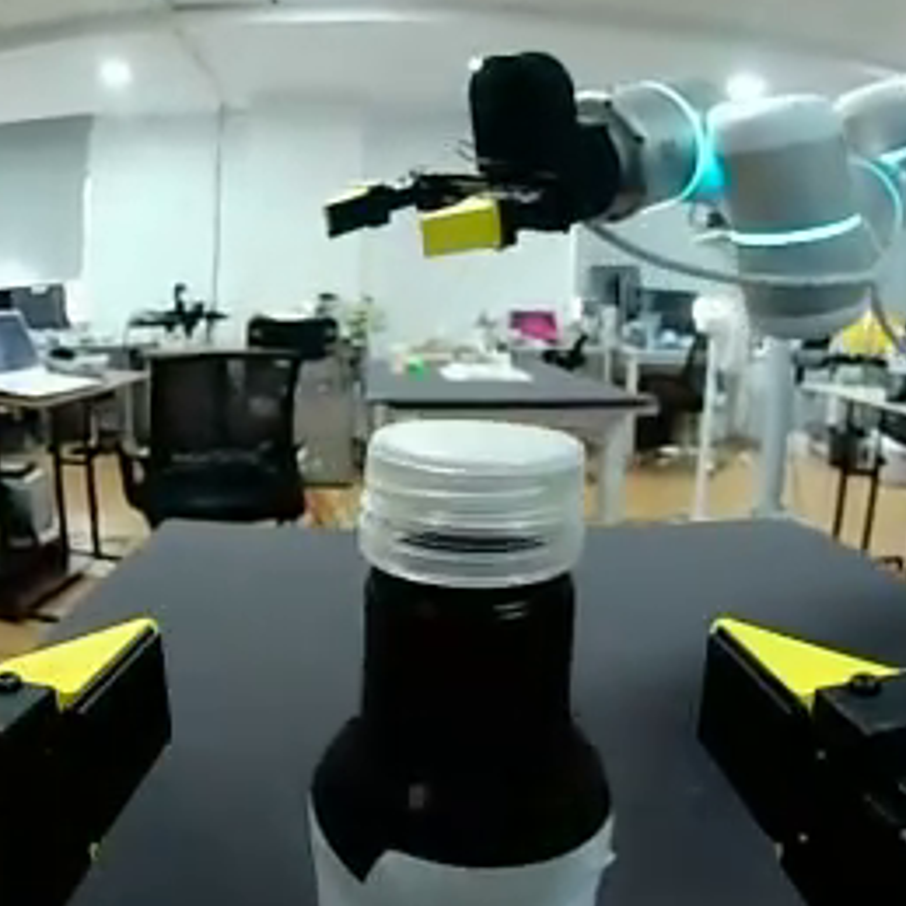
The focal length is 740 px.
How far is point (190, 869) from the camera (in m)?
0.237
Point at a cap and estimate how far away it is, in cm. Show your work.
Position in the image: (470, 498)
Edge pixels: (365, 503), (582, 503)
Apparent size = 582 − 365 = 217 px
True size ≈ 3.7 cm
Distance = focal length × true size / apparent size = 740 × 3.7 / 217 = 12.6 cm
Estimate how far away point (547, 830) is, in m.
0.109
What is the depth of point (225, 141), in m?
4.218
